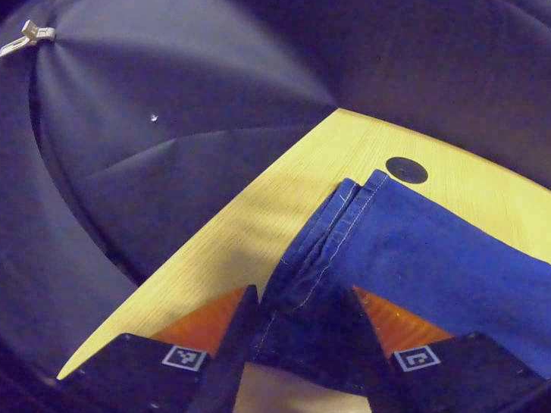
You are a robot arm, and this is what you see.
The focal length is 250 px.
Which is at less depth: the jeans at x=425, y=260 or the point at x=496, y=139?
=> jeans at x=425, y=260
I'm trying to figure out if the point at x=334, y=92 or the point at x=289, y=246 is closer to the camera. Which?
=> point at x=289, y=246
Which is farther out, the point at x=216, y=136 or the point at x=365, y=181?
=> point at x=216, y=136
quick q: the point at x=477, y=206 under 37 centimeters from the cam? (yes/no)
=> Yes.
Please estimate how far the point at x=452, y=61 lies from the point at x=365, y=181. I need it in cm. Digits only.
=> 21.3
If I'm looking through this camera, how far away is the point at x=452, y=61? I need it in cm. Digits only.
=> 18.5
How far would I have to move to get from the jeans at x=425, y=260 to the point at x=289, y=246 in a straight line? I need it in cm. Digits only.
=> 10.7
